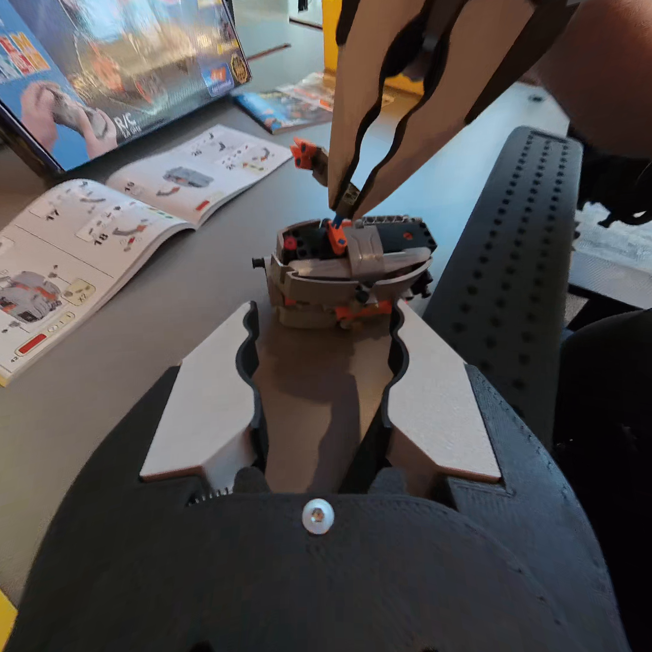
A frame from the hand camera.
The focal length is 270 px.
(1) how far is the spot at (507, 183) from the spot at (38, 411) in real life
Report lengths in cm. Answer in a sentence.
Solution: The Euclidean distance from the spot at (38, 411) to the spot at (507, 183) measures 47.1 cm.
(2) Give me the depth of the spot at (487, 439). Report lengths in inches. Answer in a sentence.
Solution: The distance between the lens and the spot at (487, 439) is 2.6 in.
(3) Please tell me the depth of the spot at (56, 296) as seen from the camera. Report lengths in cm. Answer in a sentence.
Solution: The range from the camera to the spot at (56, 296) is 21.2 cm.
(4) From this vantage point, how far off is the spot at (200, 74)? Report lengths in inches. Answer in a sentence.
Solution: Seen from the camera, the spot at (200, 74) lies at a depth of 14.0 in.
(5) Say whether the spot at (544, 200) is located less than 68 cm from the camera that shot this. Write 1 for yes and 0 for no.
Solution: 1
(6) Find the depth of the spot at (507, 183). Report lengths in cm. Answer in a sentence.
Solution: The spot at (507, 183) has a depth from the camera of 31.8 cm.
